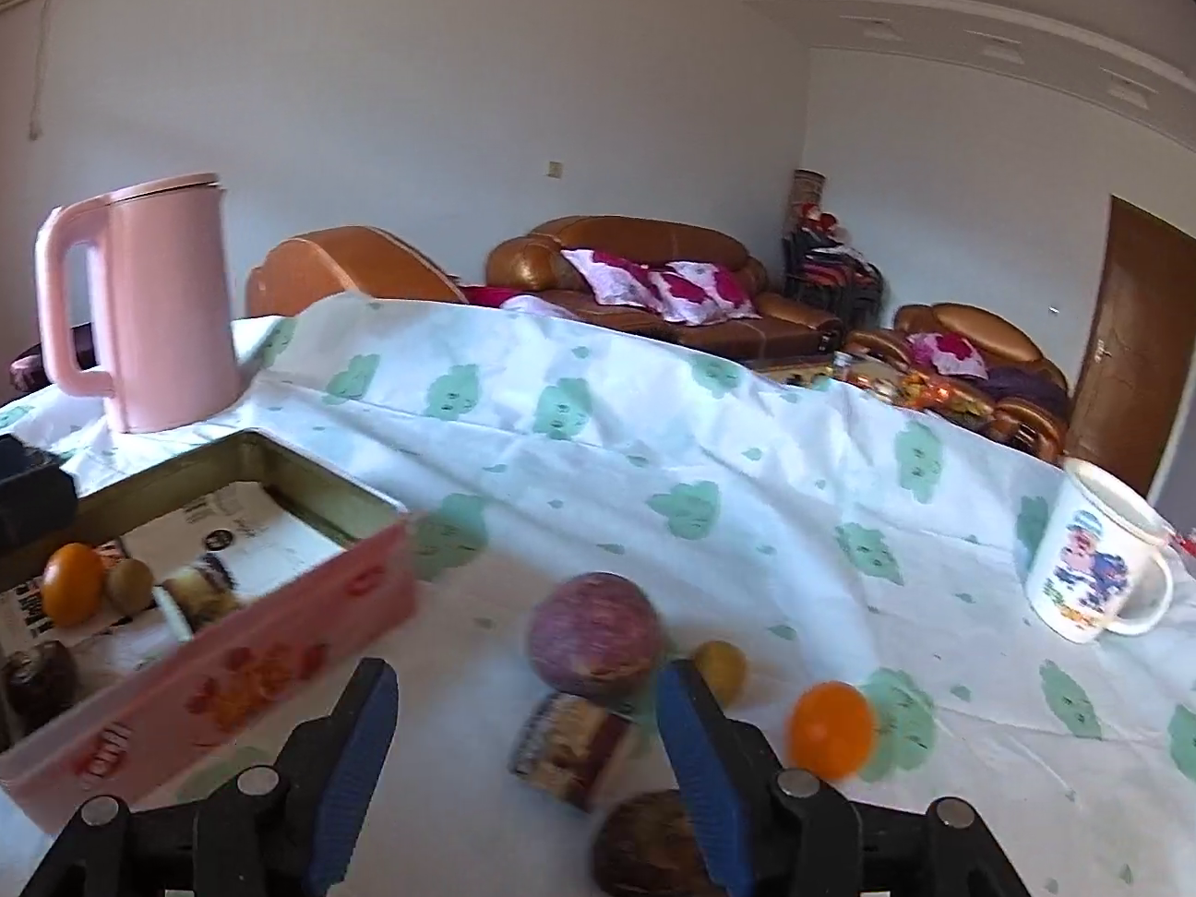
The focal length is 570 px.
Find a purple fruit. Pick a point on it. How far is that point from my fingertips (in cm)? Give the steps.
Where the fingertips would meet: pixel (528, 680), depth ≈ 12.9 cm
Purple fruit: pixel (596, 639), depth ≈ 18.7 cm
Forward = object depth - fingertip depth = 18.7 - 12.9 = 5.8 cm
Right of the fingertips ≈ 2.3 cm
Down from the fingertips ≈ 0.2 cm
Total distance = √(forward² + right² + down²) = √(5.8² + 2.3² + 0.2²) = 6.2 cm
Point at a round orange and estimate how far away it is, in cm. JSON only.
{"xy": [831, 723], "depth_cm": 17.0}
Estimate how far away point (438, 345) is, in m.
0.47
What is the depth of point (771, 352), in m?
2.65
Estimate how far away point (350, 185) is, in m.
2.05
